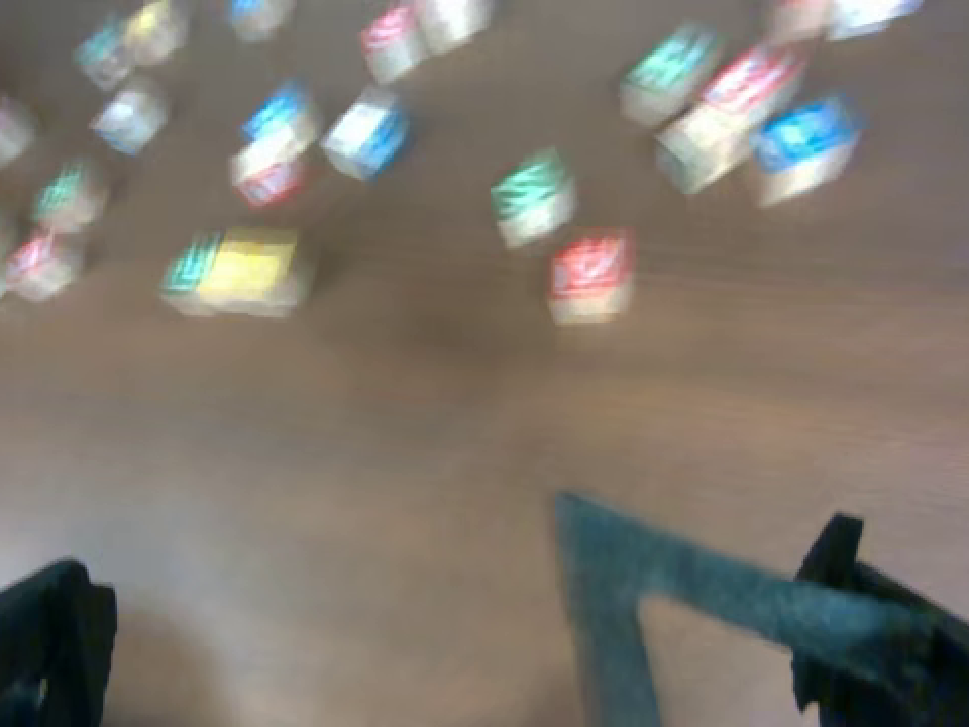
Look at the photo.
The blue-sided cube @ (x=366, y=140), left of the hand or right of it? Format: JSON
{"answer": "left"}
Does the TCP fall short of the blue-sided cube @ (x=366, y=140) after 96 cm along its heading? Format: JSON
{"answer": false}
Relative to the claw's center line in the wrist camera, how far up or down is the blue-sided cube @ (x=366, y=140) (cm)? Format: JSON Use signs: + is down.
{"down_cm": -2.2}
